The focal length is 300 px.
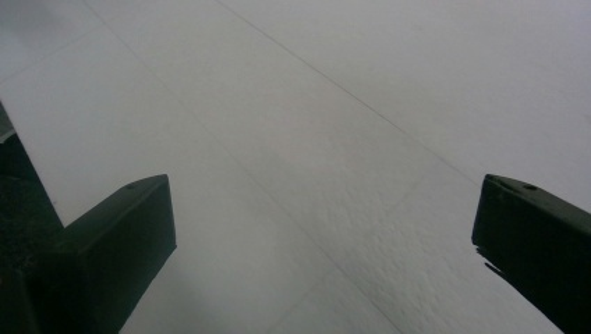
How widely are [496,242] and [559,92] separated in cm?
18.1

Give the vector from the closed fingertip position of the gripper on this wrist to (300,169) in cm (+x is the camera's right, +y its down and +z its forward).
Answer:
(-0.5, -0.5, 8.1)

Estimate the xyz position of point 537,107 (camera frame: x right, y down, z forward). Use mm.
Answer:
(158, -38, 196)

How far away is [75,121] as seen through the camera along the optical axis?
0.23m

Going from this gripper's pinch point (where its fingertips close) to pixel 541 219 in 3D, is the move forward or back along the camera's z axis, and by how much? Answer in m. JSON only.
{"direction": "back", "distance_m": 0.042}

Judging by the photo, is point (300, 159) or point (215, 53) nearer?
point (300, 159)

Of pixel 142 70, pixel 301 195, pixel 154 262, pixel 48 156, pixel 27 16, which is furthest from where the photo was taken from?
pixel 27 16

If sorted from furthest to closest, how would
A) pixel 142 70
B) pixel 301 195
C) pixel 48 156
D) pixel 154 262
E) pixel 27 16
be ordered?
pixel 27 16 → pixel 142 70 → pixel 48 156 → pixel 301 195 → pixel 154 262

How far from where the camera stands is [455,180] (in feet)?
0.59

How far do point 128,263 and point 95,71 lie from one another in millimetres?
252

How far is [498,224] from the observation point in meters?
0.08

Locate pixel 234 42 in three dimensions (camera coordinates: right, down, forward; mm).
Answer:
(-51, -105, 255)

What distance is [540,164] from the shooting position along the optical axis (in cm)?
17.8

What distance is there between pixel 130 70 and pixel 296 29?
14.3cm

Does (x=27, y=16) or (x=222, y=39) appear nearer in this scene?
(x=222, y=39)

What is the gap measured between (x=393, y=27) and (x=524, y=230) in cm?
21.5

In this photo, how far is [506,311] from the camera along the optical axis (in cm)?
14.6

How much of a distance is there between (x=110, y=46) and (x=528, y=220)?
0.32 m

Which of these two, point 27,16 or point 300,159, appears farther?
point 27,16

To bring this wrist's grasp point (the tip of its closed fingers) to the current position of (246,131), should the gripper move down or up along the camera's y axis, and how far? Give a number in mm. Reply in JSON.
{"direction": "up", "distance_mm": 31}

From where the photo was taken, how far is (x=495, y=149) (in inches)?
7.30

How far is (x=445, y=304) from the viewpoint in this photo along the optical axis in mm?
150

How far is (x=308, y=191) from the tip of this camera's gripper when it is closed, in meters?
0.07

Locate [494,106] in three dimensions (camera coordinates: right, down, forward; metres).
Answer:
(0.132, -0.040, 0.200)

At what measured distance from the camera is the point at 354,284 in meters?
0.16

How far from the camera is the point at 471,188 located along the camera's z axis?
6.91 inches
